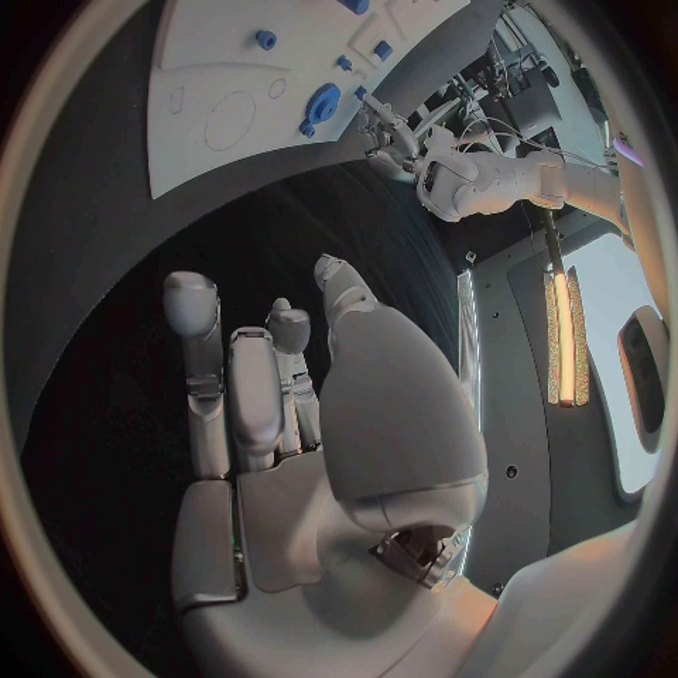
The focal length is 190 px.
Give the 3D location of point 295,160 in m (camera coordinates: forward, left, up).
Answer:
(0.319, 0.077, 0.291)

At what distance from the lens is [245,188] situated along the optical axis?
0.268 m

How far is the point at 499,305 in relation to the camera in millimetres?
1799

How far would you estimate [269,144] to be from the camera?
0.706 ft

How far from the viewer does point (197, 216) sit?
8.51 inches

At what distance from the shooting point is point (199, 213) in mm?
216

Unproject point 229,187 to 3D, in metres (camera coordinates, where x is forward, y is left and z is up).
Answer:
(0.230, 0.159, 0.185)

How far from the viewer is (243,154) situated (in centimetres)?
19.3

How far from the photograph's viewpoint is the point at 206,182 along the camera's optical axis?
182mm

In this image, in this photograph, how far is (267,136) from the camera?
0.644 ft

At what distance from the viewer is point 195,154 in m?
0.131

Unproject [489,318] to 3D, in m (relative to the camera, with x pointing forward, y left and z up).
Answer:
(1.841, -1.876, 0.198)
